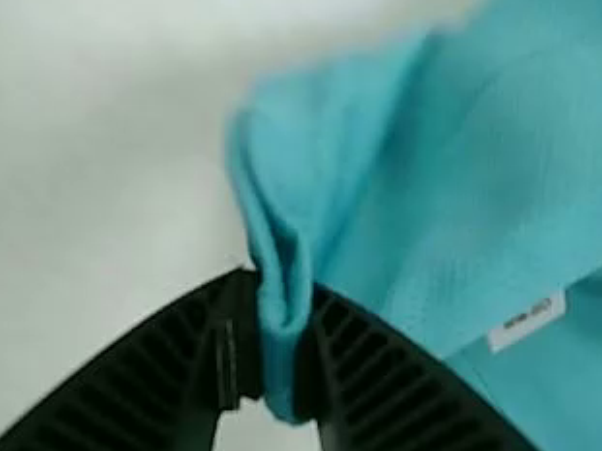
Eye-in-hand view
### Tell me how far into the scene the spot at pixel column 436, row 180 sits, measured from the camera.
6.7 inches.

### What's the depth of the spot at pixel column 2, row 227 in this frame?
I'd say 9.0 inches.

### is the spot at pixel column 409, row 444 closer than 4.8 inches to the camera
Yes

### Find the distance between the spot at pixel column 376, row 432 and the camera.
It's roughly 3.9 inches from the lens.

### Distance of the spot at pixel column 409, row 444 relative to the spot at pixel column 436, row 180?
That's roughly 3.2 inches.

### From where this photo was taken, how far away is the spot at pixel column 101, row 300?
That's 9.0 inches.

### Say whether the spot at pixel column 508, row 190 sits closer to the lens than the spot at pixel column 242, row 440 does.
Yes

